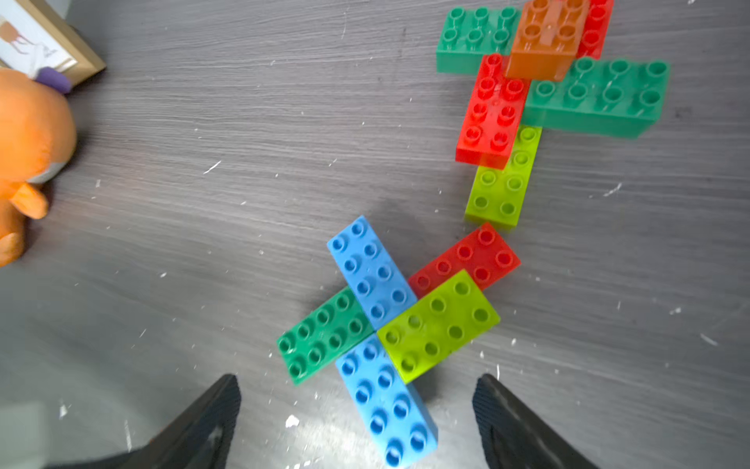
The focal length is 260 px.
Sliding the orange brick at (x=553, y=20) straight sideways in the image until it meets the blue brick at (x=384, y=294), which direction would it travel: right or left?
left

If you cut the photo vertically between the orange brick at (x=553, y=20) and the blue brick at (x=384, y=294), would the blue brick at (x=384, y=294) be on the right-hand piece?
no

If you crop this photo a little at a time from the top edge, which of the orange brick at (x=553, y=20) or the blue brick at (x=384, y=294) gets cut off first?
the orange brick

Tearing strips off a print of this image starting at its top, which of the orange brick at (x=553, y=20) or the lime brick at (x=449, y=318) is torn away first?
the orange brick

